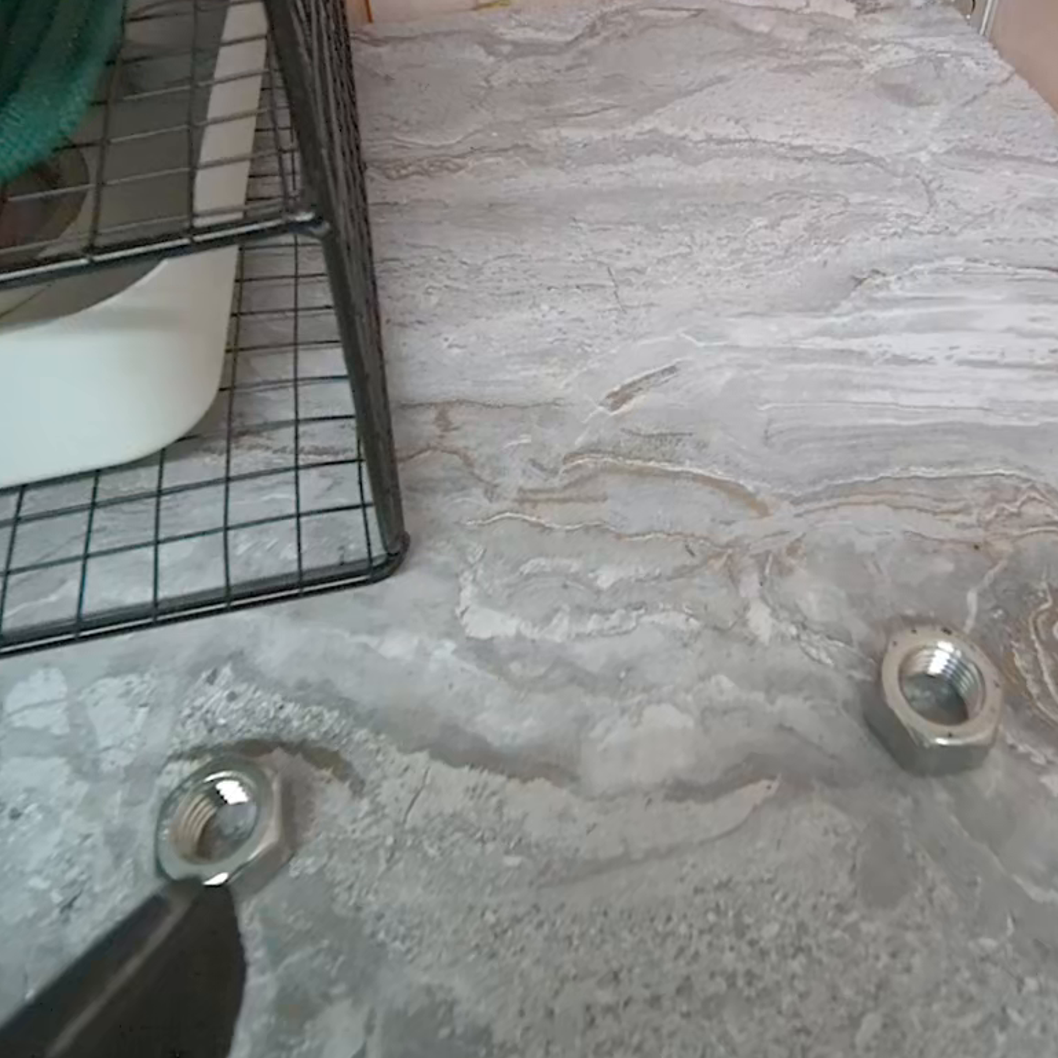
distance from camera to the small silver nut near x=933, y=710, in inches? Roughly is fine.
7 inches.

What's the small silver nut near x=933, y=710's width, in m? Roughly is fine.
0.03 meters.

